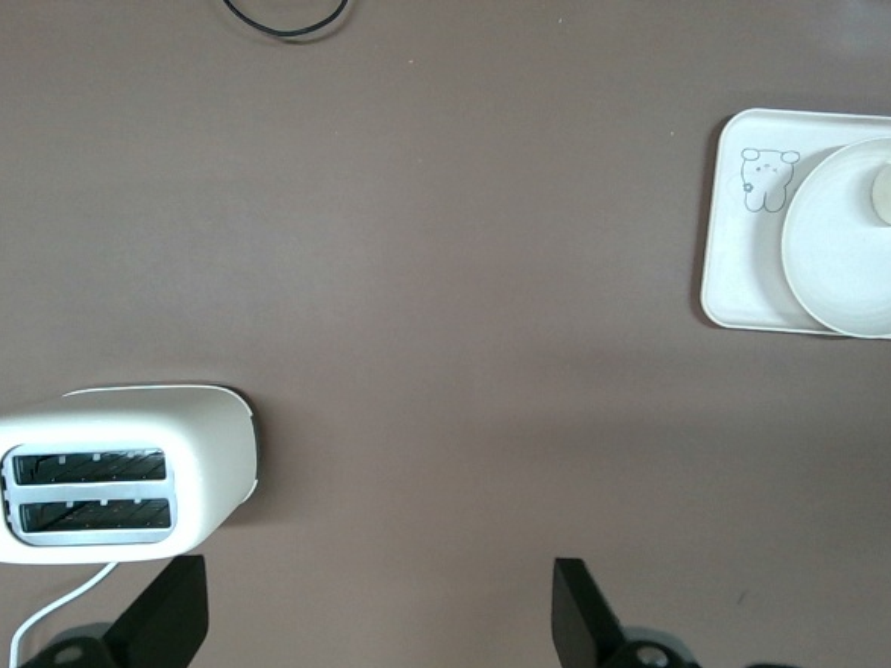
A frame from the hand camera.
To grab the white toaster at (x=100, y=478), do I steer left or right?
(A) right (B) left

(B)

Still short of the white toaster at (x=100, y=478) after the jaws advance 14 centimeters straight ahead?
(A) Yes (B) No

(A)

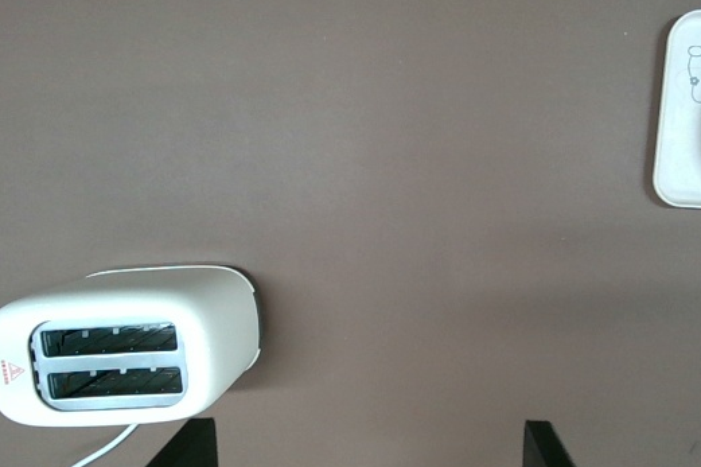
To grab the toaster at (x=123, y=343), do I steer left or right?
(A) right (B) left

(B)

Still short of the toaster at (x=123, y=343) after the jaws advance 50 centimeters straight ahead?
(A) Yes (B) No

(B)

